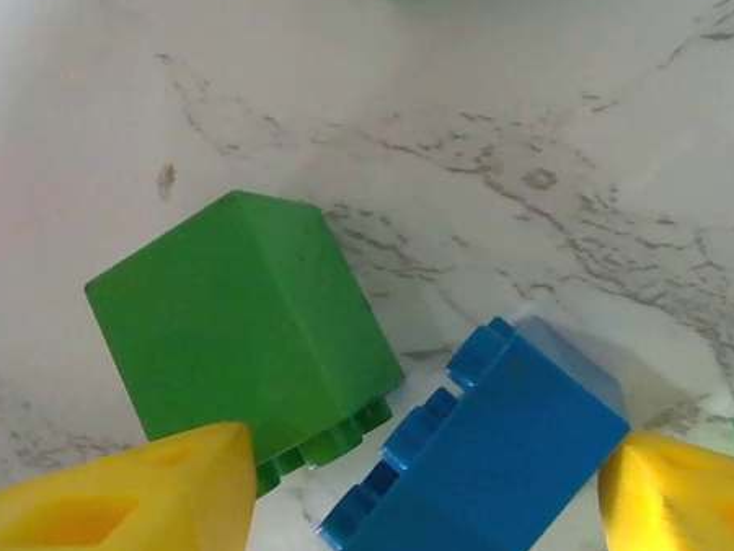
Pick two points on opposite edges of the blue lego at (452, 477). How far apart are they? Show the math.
Real span ≈ 2.4 cm
Edge pixels: (395, 431), (534, 542)
Span in the image = √((534 - 395)² + (542 - 431)²) = 178 px
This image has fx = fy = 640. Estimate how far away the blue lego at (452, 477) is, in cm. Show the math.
Depth = focal length · real span / span in the image = 640 · 2.4 / 178 = 8.6 cm
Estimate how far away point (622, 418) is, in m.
0.083
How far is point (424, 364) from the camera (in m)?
0.121
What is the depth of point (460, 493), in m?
0.087
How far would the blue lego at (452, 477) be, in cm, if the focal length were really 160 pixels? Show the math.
Depth = focal length · real span / span in the image = 160 · 2.4 / 178 = 2.2 cm
